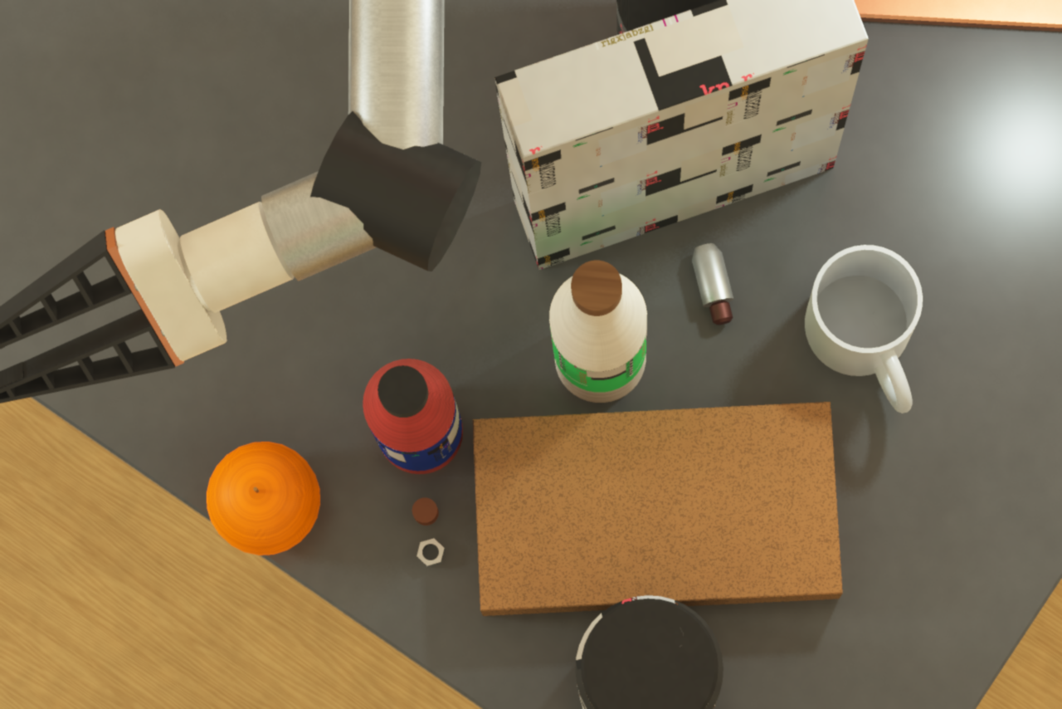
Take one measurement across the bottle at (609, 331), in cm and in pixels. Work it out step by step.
True size ≈ 5.8 cm
Edge pixels: (551, 331), (645, 331)
Apparent size = 645 − 551 = 94 px
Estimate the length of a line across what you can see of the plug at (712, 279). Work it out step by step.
True size ≈ 5.4 cm
Edge pixels: (704, 245), (723, 324)
Apparent size = √((723 − 704)² + (324 − 245)²) = 81 px
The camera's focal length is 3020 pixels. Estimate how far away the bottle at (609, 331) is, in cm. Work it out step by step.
Depth = focal length × true size / apparent size = 3020 × 5.8 / 94 = 186.3 cm
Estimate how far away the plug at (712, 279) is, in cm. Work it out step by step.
Depth = focal length × true size / apparent size = 3020 × 5.4 / 81 = 201.3 cm
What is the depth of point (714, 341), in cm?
198.7
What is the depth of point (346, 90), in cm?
202.7
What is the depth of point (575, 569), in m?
1.93
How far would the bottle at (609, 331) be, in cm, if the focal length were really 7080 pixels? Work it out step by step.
Depth = focal length × true size / apparent size = 7080 × 5.8 / 94 = 436.9 cm
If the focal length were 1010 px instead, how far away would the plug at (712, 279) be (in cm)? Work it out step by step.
Depth = focal length × true size / apparent size = 1010 × 5.4 / 81 = 67.3 cm
